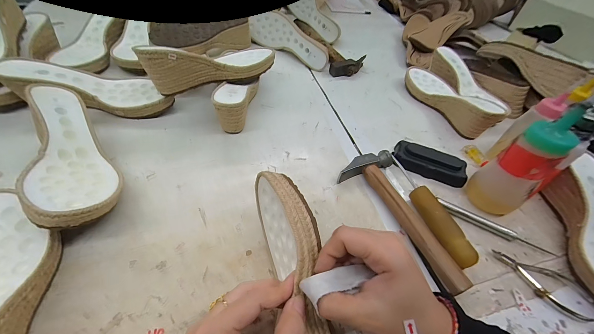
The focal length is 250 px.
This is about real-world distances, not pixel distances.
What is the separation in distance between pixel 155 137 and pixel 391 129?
0.400 m

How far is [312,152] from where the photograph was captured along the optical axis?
0.397 meters

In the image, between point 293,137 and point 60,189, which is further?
point 293,137

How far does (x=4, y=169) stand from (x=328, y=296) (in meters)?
0.423

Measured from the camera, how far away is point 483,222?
331 millimetres

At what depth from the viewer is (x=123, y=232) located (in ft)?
0.902

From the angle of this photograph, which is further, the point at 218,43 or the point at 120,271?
the point at 218,43

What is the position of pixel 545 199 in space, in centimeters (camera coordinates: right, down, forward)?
(37.3, 4.9, 37.6)

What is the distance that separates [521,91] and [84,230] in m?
0.729

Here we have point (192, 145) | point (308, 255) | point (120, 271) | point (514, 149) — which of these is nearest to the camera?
point (308, 255)

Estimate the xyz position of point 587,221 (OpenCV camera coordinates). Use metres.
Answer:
(0.367, 0.069, 0.316)

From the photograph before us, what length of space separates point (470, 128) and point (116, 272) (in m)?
0.551

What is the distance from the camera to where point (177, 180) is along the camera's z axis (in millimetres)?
331

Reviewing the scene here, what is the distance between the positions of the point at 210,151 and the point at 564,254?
0.487 metres

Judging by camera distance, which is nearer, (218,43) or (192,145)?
(192,145)

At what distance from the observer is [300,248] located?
0.207 metres

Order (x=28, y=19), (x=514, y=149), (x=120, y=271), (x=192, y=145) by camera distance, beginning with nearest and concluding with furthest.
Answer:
(x=120, y=271)
(x=514, y=149)
(x=192, y=145)
(x=28, y=19)

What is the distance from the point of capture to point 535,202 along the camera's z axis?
1.238 feet

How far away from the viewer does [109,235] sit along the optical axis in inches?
10.71

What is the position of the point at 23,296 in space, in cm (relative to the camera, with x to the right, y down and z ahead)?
(-22.0, 10.4, 20.1)

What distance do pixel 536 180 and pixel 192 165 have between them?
43.8 centimetres

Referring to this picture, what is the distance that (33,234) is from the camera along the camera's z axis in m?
0.242

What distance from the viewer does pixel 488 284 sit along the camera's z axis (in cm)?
28.4
